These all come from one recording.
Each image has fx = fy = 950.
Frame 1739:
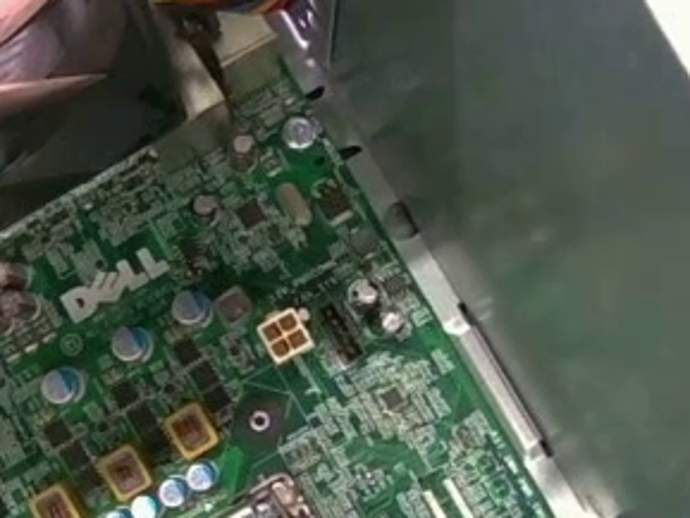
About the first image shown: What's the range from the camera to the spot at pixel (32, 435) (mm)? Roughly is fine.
Around 223 mm
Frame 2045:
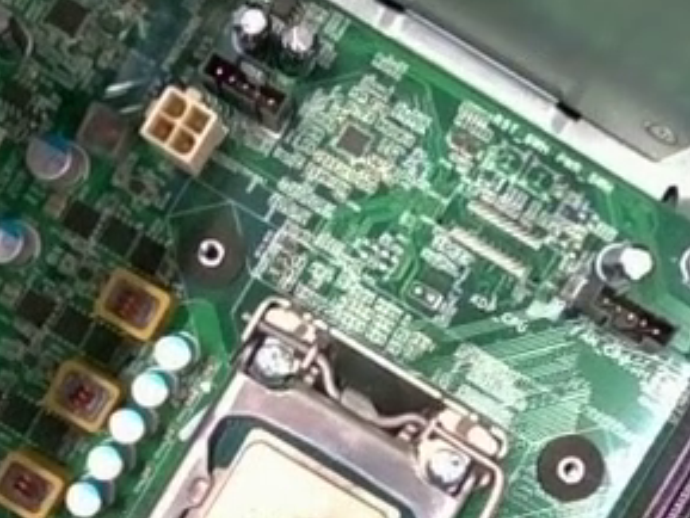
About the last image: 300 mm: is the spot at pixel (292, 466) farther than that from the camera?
No
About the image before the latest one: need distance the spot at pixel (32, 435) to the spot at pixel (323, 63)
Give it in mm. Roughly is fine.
Around 116 mm
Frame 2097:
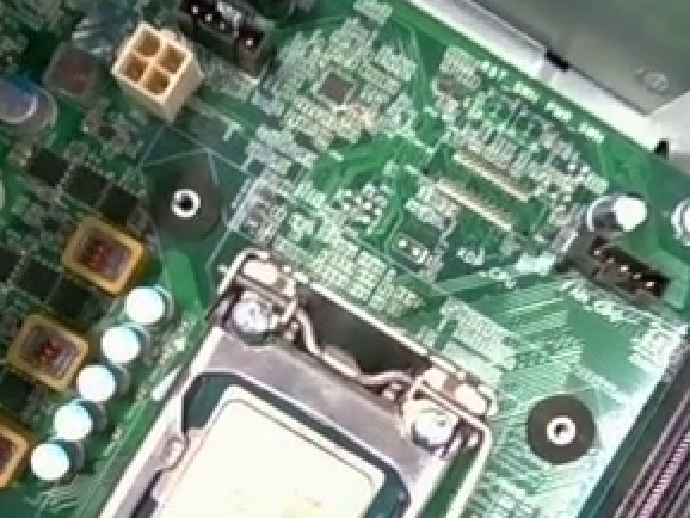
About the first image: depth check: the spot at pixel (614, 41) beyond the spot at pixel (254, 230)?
No
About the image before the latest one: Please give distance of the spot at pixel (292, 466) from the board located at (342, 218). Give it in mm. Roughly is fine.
Around 45 mm
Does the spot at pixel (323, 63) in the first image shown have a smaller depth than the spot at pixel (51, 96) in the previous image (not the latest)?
No
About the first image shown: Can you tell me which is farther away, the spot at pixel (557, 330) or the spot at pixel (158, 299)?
The spot at pixel (158, 299)
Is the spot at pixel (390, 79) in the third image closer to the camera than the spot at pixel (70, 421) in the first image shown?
Yes
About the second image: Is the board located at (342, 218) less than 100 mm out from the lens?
No
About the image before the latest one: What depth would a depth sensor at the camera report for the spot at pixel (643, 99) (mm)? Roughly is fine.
Around 163 mm
